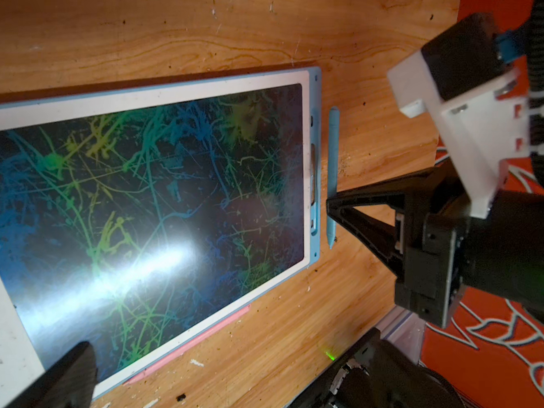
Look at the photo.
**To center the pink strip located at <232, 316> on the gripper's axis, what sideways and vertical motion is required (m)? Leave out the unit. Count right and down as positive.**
(0.001, 0.123)

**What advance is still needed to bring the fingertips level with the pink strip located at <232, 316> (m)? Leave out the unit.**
0.124

